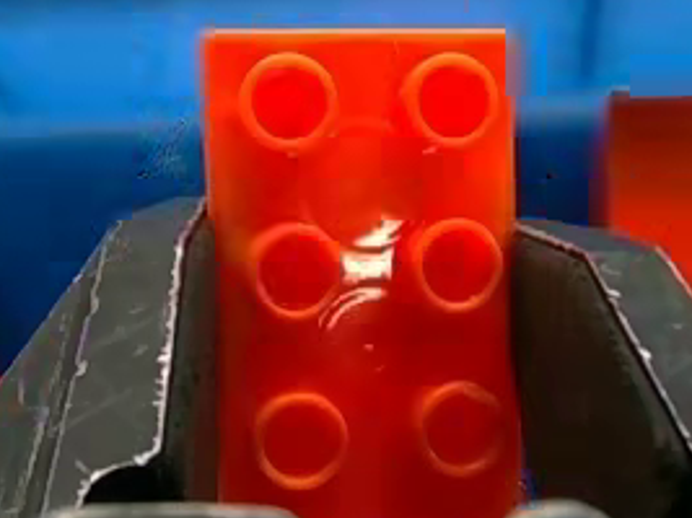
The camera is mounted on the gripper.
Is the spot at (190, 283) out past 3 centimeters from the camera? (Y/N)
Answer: Y
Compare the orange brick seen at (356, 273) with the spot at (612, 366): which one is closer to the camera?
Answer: the spot at (612, 366)
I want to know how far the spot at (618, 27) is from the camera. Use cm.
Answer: 18.2 centimeters
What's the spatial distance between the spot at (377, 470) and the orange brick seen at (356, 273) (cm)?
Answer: 1.8 centimeters
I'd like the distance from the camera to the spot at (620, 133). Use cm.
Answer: 16.8 centimeters
